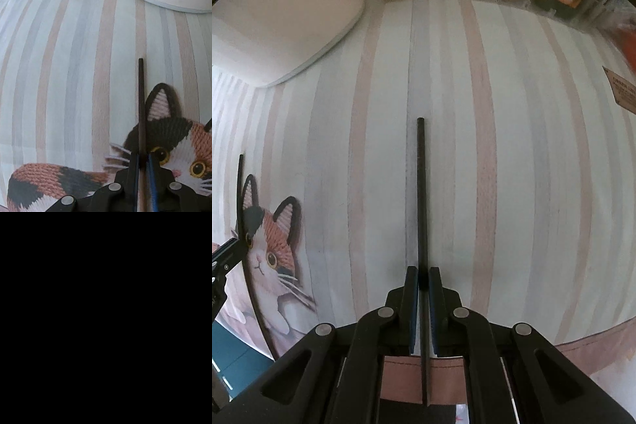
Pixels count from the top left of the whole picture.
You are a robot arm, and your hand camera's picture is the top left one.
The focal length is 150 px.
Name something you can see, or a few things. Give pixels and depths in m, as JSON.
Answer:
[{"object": "thin black chopstick", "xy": [141, 107], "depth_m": 0.136}, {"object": "striped placemat", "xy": [53, 87], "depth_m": 0.177}]

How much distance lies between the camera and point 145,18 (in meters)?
0.169

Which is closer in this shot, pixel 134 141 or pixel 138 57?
pixel 134 141

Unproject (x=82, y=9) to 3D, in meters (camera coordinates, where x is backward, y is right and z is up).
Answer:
(-0.189, -0.042, 0.139)

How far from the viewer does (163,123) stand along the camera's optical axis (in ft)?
0.431

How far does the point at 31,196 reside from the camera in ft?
0.479

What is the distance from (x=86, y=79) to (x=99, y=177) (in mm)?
103

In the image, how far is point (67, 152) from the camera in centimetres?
16.3

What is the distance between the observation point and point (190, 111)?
143 millimetres

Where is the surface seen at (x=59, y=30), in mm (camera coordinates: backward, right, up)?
(-189, -70, 104)

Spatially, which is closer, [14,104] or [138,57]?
[138,57]

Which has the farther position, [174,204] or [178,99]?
[178,99]

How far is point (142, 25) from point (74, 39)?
8.7 cm

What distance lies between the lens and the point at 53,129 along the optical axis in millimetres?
171

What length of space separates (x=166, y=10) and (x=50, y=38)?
0.160 m

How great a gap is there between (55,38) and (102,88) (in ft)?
0.335

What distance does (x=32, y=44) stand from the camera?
19.7 centimetres

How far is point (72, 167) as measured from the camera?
0.523 feet
